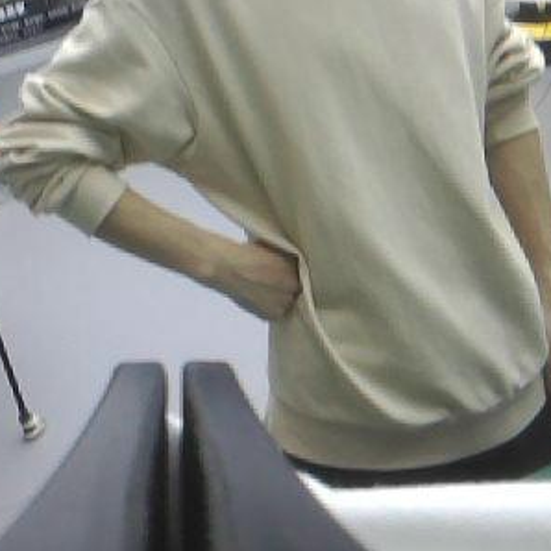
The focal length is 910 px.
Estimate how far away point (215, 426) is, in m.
0.098
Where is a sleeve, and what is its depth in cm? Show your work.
Location: (108, 106)
Opposite edges: (17, 196), (164, 48)
Span in the image = √((164 - 17)² + (196 - 48)²) = 209 px
Real span ≈ 21.8 cm
Depth = focal length · real span / span in the image = 910 · 21.8 / 209 = 94.9 cm
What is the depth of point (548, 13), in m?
4.319
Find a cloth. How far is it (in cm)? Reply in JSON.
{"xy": [320, 63], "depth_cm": 89.7}
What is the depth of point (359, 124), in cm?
91.3
